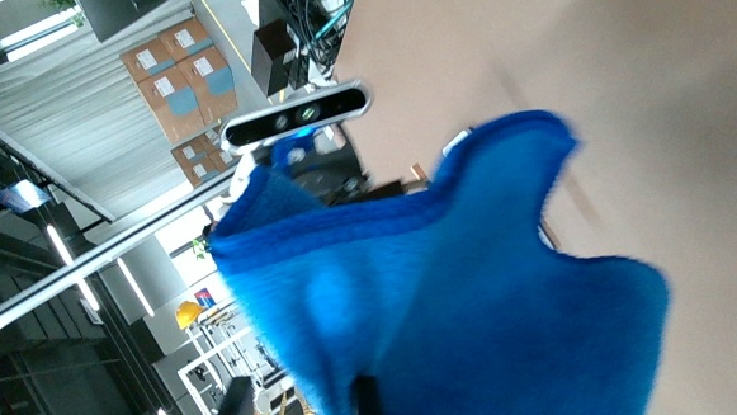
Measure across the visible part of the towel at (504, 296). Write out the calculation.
Physical size ≈ 15.9 cm
Opposite edges: (213, 231), (664, 333)
Apparent size = √((664 − 213)² + (333 − 231)²) = 462 px
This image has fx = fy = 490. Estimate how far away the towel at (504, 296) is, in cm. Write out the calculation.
Distance from the camera = focal length × physical size ÷ apparent size = 490 × 15.9 ÷ 462 = 16.9 cm
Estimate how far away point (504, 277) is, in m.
0.17
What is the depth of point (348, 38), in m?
1.02
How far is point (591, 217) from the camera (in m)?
0.68
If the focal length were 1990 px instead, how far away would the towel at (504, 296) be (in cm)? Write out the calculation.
Distance from the camera = focal length × physical size ÷ apparent size = 1990 × 15.9 ÷ 462 = 68.5 cm
